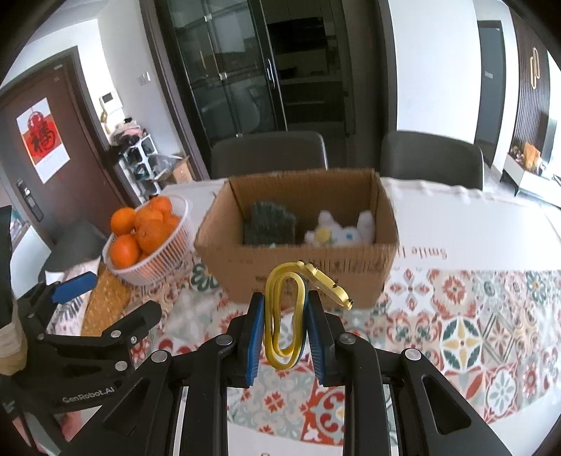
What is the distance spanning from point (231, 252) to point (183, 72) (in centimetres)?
167.8

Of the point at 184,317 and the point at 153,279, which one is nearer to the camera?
the point at 184,317

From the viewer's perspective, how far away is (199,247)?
244mm

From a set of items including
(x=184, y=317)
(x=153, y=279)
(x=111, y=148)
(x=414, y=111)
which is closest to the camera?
(x=184, y=317)

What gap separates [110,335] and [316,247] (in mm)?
190

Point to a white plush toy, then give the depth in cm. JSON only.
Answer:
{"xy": [339, 233], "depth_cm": 31.7}

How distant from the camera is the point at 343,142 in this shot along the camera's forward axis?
2399 mm

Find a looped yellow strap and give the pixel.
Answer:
(282, 316)

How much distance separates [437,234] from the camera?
0.367m

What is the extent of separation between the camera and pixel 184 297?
14.64 inches

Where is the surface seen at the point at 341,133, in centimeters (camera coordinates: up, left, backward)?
(127.7, -80.9, -263.1)

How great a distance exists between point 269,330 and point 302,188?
0.255 metres

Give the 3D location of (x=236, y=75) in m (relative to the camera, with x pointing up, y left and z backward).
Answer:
(1.045, 0.299, -1.193)

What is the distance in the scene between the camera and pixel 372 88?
1147 mm

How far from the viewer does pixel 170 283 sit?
1.325ft

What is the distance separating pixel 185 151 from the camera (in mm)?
1601

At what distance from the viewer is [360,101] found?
125.1 cm

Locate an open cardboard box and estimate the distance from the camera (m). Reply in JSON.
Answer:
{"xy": [348, 268], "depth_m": 0.225}

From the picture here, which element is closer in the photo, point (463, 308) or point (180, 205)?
point (463, 308)

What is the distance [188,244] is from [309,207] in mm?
284
